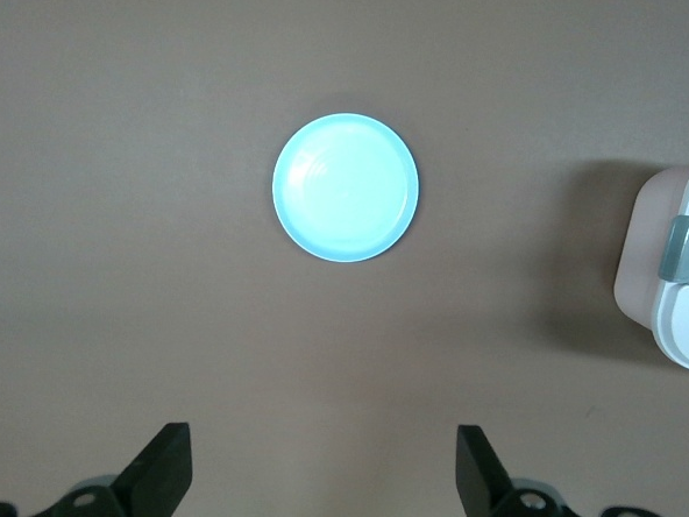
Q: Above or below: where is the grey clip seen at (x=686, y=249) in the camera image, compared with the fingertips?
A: Above
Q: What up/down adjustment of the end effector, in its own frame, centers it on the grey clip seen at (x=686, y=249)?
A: Up by 6.8 centimetres
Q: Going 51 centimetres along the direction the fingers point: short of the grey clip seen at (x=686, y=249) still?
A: No
